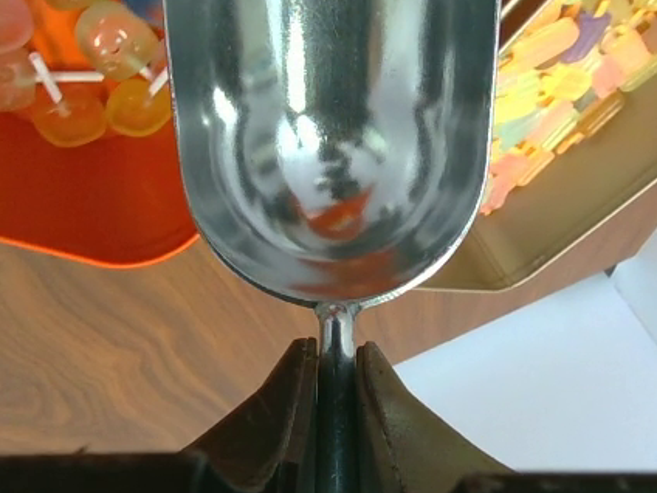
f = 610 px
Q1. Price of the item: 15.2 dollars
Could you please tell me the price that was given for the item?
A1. 15.2 dollars

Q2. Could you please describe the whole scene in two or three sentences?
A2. A gripper with dark fingers holds a shiny metal scoop by its handle above a wood-grain surface. To the upper left is a red-orange container with round, translucent pieces, some with white sticks, and to the upper right is a tan or gold tray of small pastel pieces. A plain white area is visible at the lower right.

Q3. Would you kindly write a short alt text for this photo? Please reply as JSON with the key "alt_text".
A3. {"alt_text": "A gripper holding a shiny metal scoop over a wooden surface, between two containers of small colourful pieces"}

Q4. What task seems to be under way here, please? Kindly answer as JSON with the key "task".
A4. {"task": "Apparently using a scoop to move small colourful pieces from one container to another"}

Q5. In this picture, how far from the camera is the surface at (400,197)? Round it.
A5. 11cm

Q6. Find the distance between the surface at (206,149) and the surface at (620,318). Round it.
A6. 68cm

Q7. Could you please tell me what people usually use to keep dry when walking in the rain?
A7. An umbrella or a raincoat

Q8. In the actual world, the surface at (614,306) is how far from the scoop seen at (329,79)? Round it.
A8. 67cm

